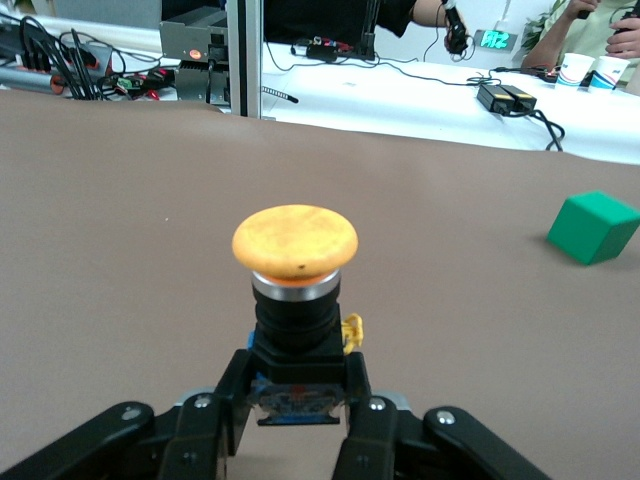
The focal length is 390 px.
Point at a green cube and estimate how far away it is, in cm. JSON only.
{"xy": [594, 225], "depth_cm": 34.2}
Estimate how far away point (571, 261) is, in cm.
36.4
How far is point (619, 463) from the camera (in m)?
0.213
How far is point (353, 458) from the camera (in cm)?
8.7
